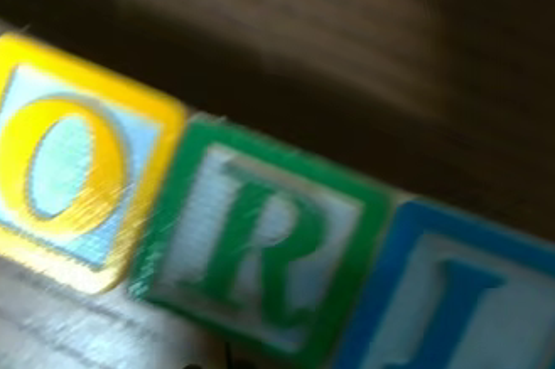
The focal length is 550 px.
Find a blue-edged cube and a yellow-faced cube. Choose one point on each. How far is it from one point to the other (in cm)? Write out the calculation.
Blue-edged cube: at (474, 326), depth ≈ 7.4 cm
Yellow-faced cube: at (70, 135), depth ≈ 7.8 cm
Difference in the image plane ≈ 6.2 cm
Depth difference = 7.8 − 7.4 = 0.4 cm
Distance = √(difference in the image plane² + depth difference²) = √(6.2² + 0.4²) = 6.2 cm
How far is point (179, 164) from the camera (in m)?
0.076
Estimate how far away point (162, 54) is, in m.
0.104
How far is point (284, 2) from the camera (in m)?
0.101
